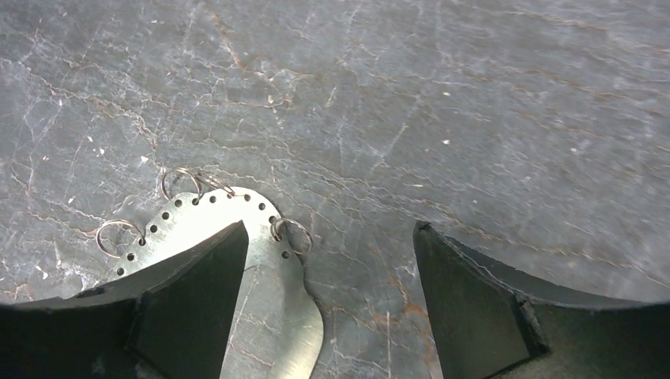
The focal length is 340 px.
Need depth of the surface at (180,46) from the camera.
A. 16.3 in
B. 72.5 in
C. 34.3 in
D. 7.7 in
D
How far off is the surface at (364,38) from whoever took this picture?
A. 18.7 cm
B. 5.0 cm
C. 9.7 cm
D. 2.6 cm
A
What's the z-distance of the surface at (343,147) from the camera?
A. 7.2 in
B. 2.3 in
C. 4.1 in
A
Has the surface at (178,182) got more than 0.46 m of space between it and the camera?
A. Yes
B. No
B
